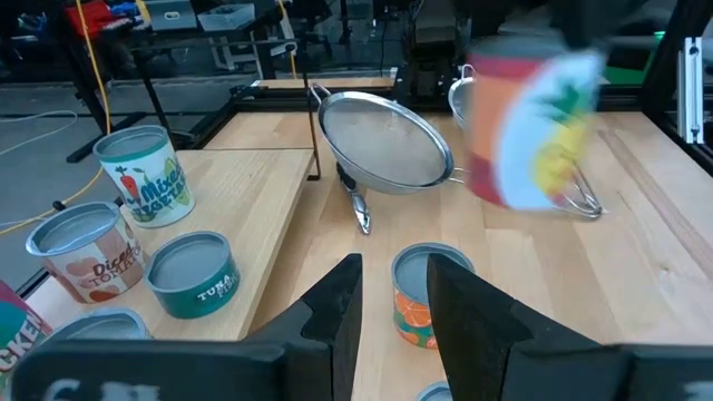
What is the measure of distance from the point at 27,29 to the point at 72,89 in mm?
1892

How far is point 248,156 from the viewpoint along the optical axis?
0.466 meters

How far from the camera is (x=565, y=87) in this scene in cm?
17.1

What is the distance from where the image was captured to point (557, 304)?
313 mm

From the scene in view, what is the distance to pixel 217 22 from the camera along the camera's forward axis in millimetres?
1720

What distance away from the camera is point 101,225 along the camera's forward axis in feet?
0.952

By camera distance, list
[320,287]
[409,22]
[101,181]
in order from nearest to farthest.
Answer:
[320,287]
[409,22]
[101,181]

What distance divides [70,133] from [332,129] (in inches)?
121.86

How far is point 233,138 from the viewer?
1.987 feet

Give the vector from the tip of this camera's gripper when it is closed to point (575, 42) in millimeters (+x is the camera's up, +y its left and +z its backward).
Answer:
(107, -107, -84)

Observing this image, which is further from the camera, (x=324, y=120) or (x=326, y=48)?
(x=326, y=48)

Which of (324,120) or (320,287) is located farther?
(324,120)

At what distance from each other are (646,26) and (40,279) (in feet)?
3.316

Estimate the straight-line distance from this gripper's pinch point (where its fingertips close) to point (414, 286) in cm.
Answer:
17.7

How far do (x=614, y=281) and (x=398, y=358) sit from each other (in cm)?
21.5

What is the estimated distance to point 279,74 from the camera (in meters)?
2.473

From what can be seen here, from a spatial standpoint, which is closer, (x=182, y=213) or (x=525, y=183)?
(x=525, y=183)

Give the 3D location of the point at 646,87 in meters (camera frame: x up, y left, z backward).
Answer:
(0.189, -0.464, -0.576)

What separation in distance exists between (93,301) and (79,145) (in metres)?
2.846

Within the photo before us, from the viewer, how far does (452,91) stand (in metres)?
0.548

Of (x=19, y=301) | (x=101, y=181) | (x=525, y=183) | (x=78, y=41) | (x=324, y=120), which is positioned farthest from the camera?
(x=101, y=181)

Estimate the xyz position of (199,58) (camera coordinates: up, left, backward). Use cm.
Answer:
(132.0, 144.5, -324.2)

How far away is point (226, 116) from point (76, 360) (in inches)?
27.18

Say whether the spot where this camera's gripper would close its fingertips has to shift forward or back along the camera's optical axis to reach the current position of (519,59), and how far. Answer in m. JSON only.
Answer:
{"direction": "forward", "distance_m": 0.062}

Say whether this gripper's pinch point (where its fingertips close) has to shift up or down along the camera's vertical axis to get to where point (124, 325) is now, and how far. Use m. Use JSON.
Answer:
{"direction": "down", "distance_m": 0.053}

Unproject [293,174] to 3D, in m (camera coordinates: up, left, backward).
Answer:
(0.035, 0.078, -0.428)

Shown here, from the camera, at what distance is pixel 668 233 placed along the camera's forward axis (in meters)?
0.372
